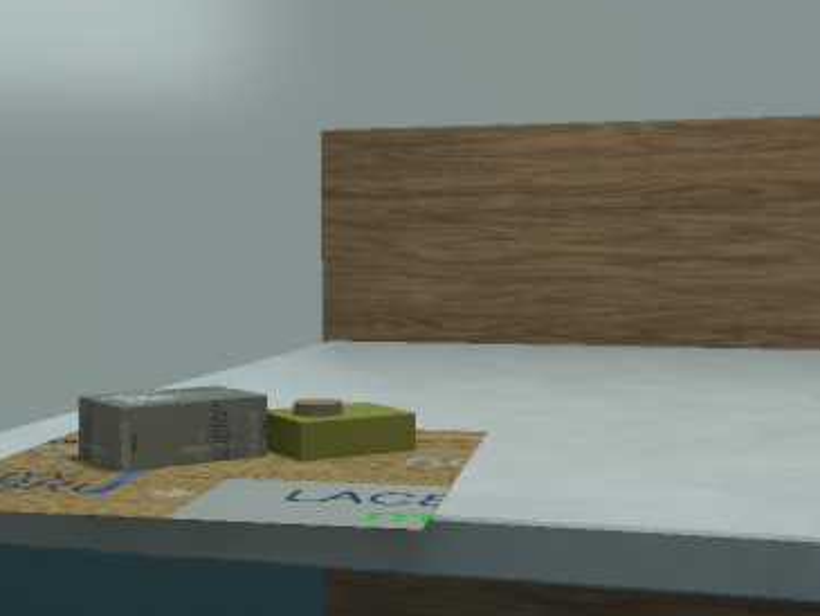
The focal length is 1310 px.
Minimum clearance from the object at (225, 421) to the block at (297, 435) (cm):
0.9 centimetres
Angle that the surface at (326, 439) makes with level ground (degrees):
90°
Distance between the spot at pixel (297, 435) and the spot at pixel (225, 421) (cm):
4.3 centimetres
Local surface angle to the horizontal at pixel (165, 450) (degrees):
90°
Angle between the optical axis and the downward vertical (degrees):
87°
